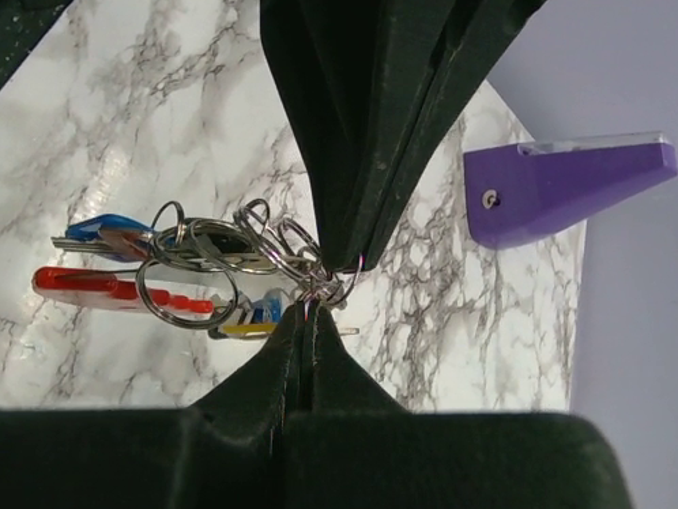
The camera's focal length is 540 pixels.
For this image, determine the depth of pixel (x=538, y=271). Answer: 0.708 m
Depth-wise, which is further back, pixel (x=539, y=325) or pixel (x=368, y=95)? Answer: pixel (x=539, y=325)
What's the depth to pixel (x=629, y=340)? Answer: 0.711 m
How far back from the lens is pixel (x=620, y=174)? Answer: 0.507 m
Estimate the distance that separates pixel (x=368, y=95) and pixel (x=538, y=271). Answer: 0.632 m
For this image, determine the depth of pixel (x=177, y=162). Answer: 0.372 m
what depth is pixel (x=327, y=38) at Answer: 0.135 m
